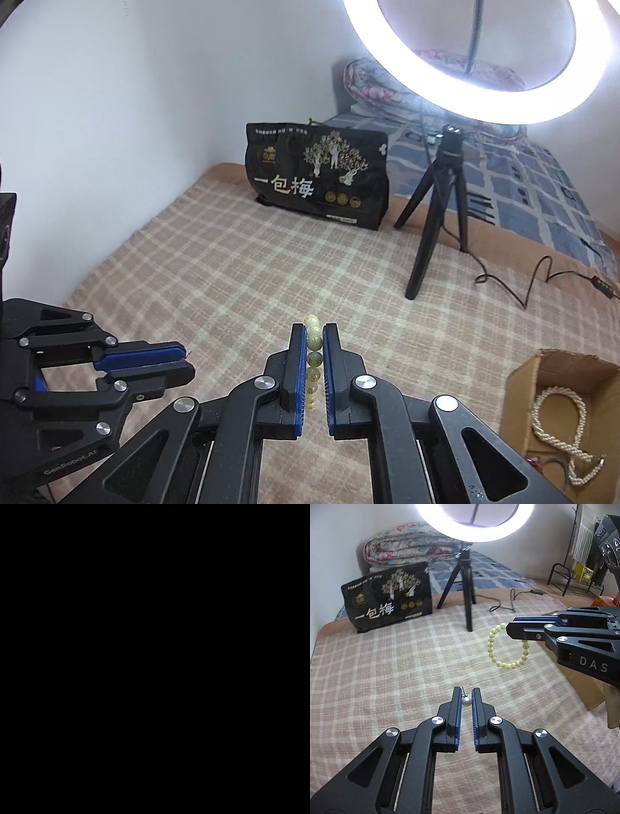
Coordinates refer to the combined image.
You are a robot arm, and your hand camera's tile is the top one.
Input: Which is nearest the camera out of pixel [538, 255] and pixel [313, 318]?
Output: pixel [313, 318]
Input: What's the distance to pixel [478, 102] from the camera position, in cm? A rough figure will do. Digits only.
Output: 18
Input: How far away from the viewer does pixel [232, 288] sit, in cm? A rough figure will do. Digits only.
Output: 32
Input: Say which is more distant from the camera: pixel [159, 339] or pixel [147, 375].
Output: pixel [159, 339]
